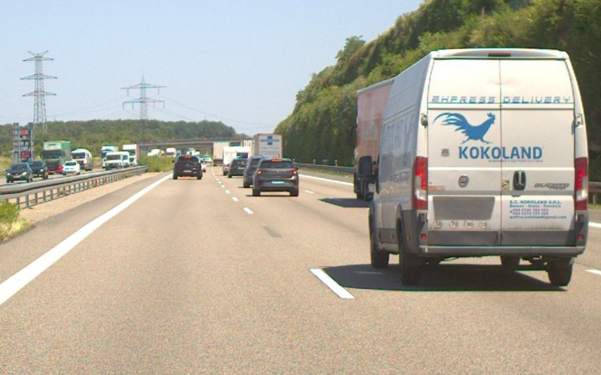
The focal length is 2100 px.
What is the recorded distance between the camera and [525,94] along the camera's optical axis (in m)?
22.6

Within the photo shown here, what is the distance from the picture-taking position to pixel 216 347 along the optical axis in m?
16.6

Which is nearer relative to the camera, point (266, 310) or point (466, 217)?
point (266, 310)

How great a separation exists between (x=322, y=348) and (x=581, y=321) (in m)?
3.64

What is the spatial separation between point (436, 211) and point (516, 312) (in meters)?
3.09

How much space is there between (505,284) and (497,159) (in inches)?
109

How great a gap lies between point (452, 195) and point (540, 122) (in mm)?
1213

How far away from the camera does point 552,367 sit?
15276 mm

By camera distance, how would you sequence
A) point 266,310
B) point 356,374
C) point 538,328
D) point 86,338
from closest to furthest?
1. point 356,374
2. point 86,338
3. point 538,328
4. point 266,310

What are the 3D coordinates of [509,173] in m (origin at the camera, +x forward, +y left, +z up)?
(22.62, -2.23, 0.15)

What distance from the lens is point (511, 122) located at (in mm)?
22667

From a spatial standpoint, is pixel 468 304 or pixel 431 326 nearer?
pixel 431 326

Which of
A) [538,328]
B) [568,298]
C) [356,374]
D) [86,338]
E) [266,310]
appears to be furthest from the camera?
[568,298]

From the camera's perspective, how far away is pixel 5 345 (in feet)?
53.9

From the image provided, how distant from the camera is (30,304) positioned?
20.7 m

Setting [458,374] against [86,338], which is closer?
[458,374]

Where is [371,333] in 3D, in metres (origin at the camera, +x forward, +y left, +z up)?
(18.06, -0.61, -1.24)

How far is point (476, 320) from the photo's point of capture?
19476 millimetres

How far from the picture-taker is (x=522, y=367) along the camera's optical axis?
15189 mm

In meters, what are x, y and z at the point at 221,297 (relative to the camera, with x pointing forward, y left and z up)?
(22.28, 0.84, -1.16)

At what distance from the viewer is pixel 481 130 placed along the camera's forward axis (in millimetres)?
22589

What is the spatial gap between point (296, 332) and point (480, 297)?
500 cm

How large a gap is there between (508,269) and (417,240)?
2075 mm
